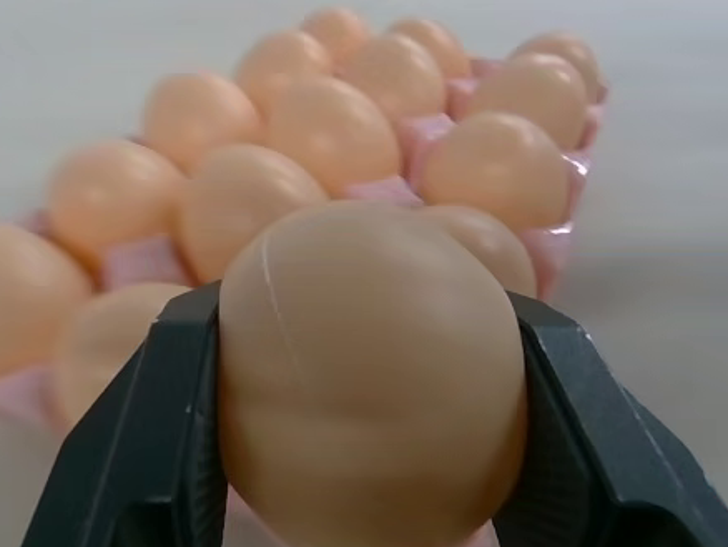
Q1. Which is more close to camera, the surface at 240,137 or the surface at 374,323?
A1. the surface at 374,323

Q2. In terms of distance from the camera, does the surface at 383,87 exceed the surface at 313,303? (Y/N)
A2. Y

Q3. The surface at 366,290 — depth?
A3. 7 centimeters

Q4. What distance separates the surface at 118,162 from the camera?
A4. 16 centimeters

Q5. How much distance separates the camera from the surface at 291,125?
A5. 19 centimeters

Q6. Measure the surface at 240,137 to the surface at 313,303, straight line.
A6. 13 centimeters

